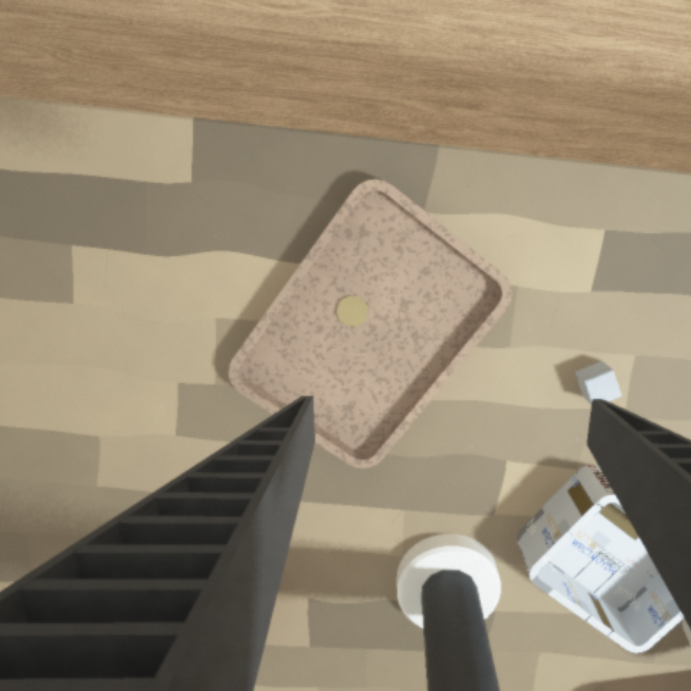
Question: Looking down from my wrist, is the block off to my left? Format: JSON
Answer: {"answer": false}

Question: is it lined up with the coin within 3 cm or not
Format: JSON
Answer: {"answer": false}

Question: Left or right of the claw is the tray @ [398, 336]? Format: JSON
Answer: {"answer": "left"}

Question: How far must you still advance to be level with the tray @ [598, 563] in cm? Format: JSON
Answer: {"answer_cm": 25.2}

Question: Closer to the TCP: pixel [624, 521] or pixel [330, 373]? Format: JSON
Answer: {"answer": "pixel [330, 373]"}

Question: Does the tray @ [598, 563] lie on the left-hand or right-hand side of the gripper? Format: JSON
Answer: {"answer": "right"}

